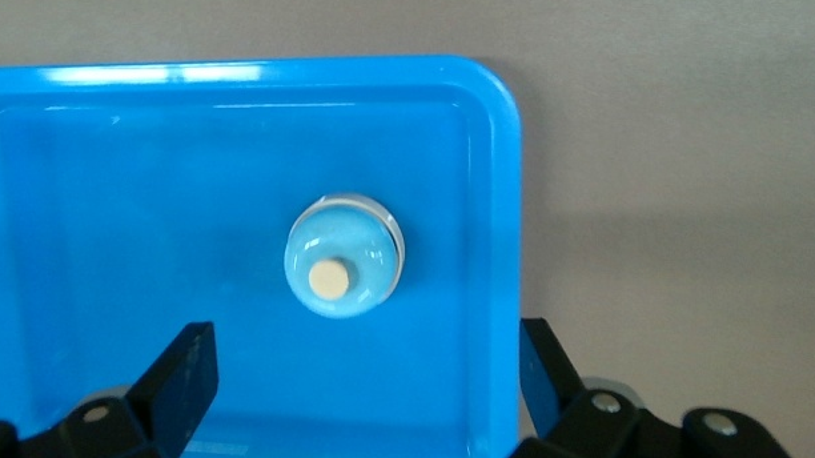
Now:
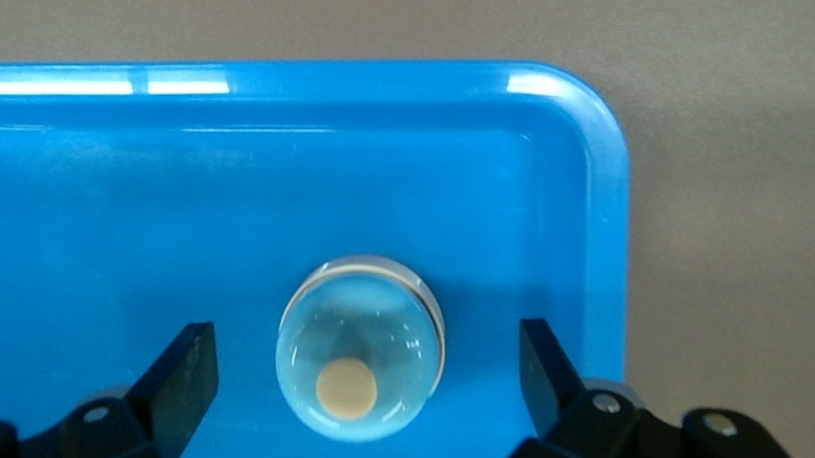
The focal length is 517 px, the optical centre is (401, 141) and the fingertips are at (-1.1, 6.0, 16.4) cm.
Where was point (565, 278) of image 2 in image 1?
[480, 212]
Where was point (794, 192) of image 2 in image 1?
[657, 142]
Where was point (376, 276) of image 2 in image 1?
[352, 207]
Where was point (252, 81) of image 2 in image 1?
[261, 73]
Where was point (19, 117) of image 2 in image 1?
[96, 100]
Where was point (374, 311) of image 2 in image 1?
[349, 231]
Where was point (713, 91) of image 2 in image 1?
[598, 69]
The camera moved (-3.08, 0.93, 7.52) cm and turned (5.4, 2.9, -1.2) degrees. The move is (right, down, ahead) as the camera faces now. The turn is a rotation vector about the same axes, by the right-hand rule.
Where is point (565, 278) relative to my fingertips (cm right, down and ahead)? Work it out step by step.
Match in image 1: (480, 212)
Lens distortion: small
Corrected for the turn = (480, 212) rotated by (-5.4, -2.9, 1.2) degrees = (453, 263)
Disparity in x = 453 − 565 = -112 px
Pixels from centre = 453 − 401 = 52 px
Depth = (focal length × move right − pixels from centre × move ahead) / disparity = (517 × (-3.08) − 52 × 7.52) / (-112) = (-1592.36 − 391.04) / (-112) = -1983.4 / (-112) = 17.7 cm
Right of the camera = (x − centre x) × depth / focal length = (565 − 401) × 17.7 / 517 = 5.6 cm
Down from the camera = (y − centre y) × depth / focal length = (278 − 141) × 17.7 / 517 = 4.7 cm
Offset = (right, down, depth) − fingertips = (5.6, 4.7, 17.7) − (-1.1, 6.0, 16.4) = (6.7, -1.3, 1.3) cm
Between the fingers? no
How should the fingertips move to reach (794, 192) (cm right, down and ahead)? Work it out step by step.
Match in image 1: (657, 142)
Lens distortion: small
Corrected for the turn = (657, 142) rotated by (-5.4, -2.9, 1.2) degrees = (626, 195)
Disparity in x = 626 − 794 = -168 px
Pixels from centre = 626 − 401 = 225 px
Depth = (focal length × move right − pixels from centre × move ahead) / disparity = (517 × (-3.08) − 225 × 7.52) / (-168) = (-1592.36 − 1692) / (-168) = -3284.36 / (-168) = 19.5 cm
Right of the camera ≈ 15.0 cm
Down from the camera ≈ 1.9 cm
Offset = (right, down, depth) − fingertips = (15.0, 1.9, 19.5) − (-1.1, 6.0, 16.4) = (16.1, -4.1, 3.1) cm
Between the fingers? no
